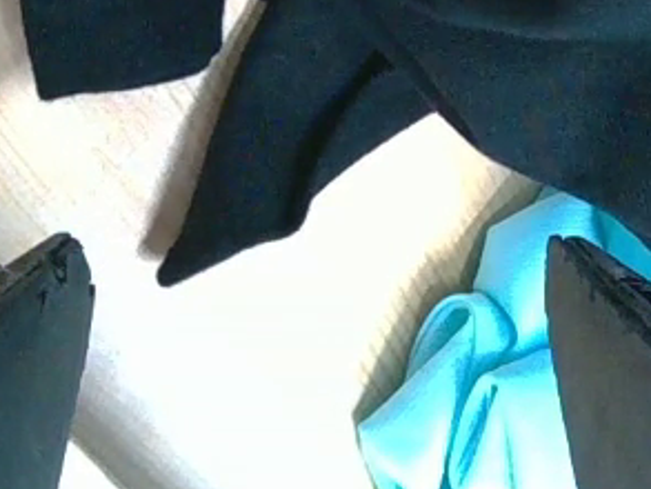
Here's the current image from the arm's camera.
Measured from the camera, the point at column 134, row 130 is 20.2 cm away.
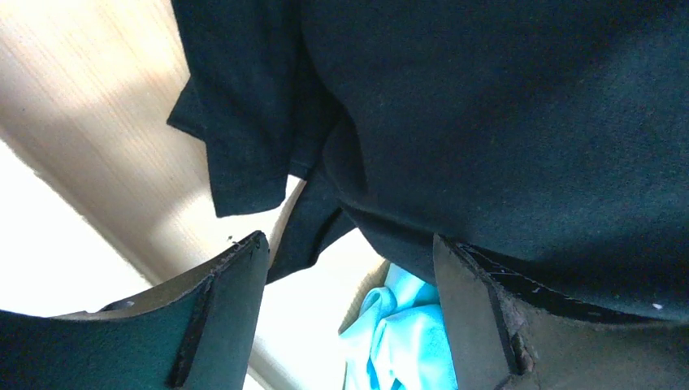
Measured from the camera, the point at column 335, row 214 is 22.9 cm away.
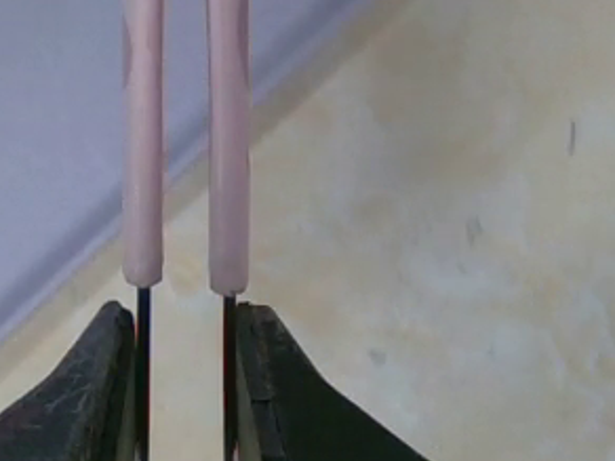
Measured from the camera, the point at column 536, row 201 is 22.3 cm away.
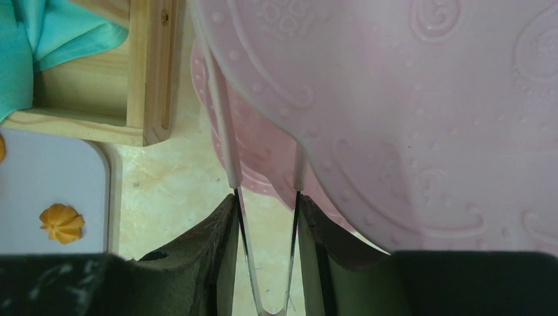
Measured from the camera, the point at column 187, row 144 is 28.2 cm away.
